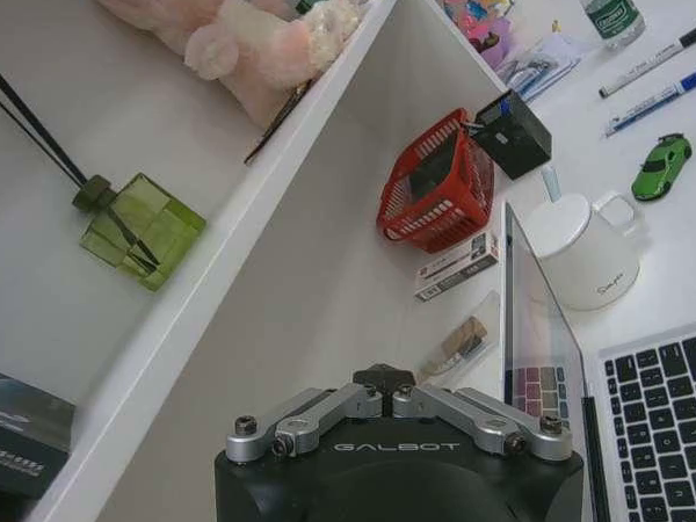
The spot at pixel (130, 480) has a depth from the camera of 39 cm.
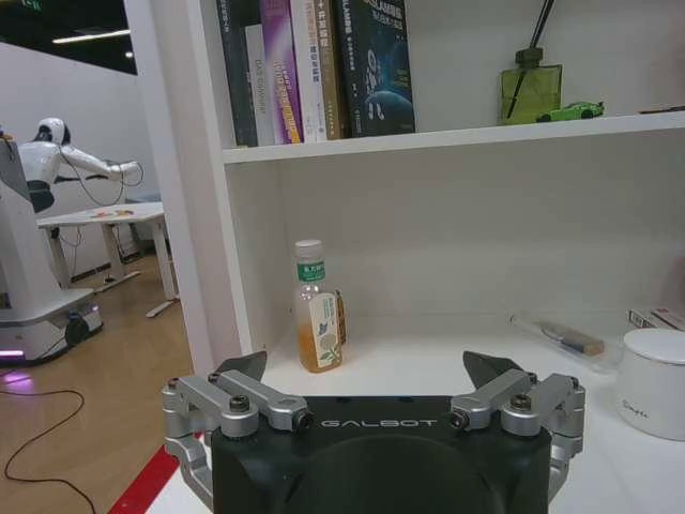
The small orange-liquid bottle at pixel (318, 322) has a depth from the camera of 62 cm.
